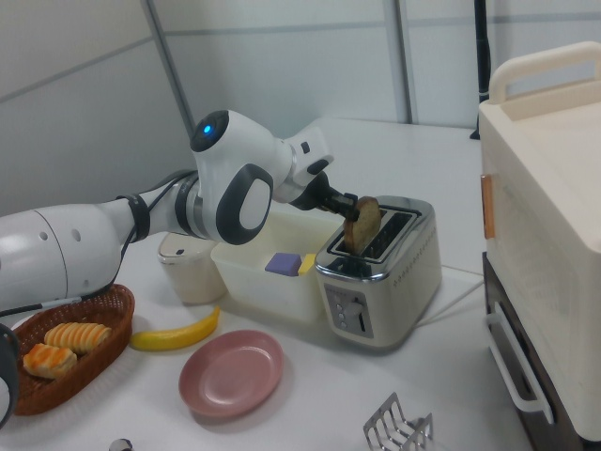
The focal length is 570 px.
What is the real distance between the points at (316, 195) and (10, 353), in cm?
49.5
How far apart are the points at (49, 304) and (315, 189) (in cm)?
42.8
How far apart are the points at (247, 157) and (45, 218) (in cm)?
27.4
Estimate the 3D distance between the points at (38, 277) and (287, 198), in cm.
39.1
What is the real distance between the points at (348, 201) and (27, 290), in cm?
50.7
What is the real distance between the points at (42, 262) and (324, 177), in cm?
46.0
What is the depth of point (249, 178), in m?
0.765
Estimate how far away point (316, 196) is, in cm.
89.8
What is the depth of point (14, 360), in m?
0.541
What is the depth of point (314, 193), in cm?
88.9
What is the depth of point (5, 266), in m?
0.558
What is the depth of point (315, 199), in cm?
89.9
